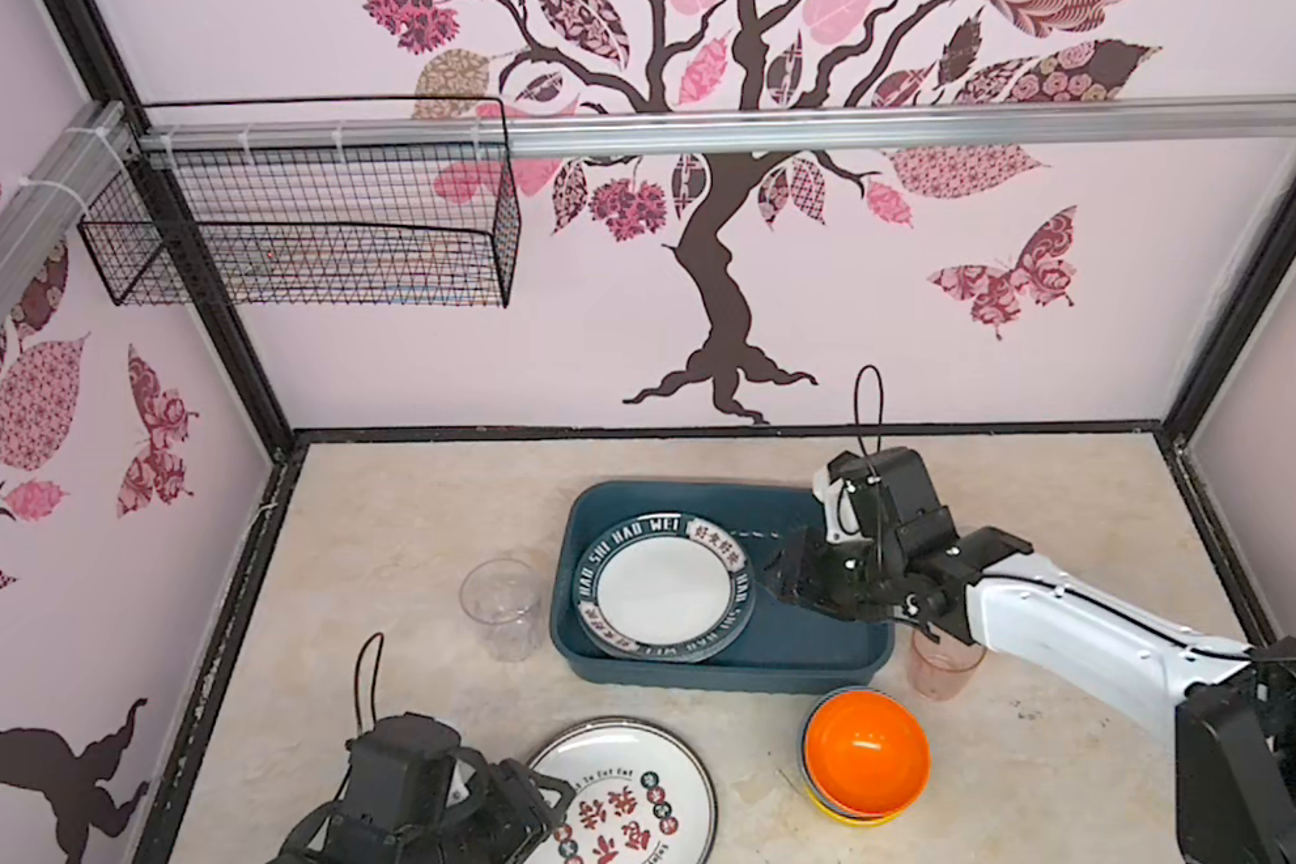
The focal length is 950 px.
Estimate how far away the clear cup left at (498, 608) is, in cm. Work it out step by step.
Physical span ≈ 11.2 cm
Edges: (498, 556), (498, 659)
Apparent span = 659 - 556 = 103 px
Distance from the camera = focal length × physical span / apparent span = 950 × 11.2 / 103 = 103.3 cm
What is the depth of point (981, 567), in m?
0.66
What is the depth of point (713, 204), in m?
1.04
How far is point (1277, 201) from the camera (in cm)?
102.8
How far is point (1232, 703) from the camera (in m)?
0.49
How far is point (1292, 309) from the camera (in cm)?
106.5
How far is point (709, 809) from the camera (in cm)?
89.8
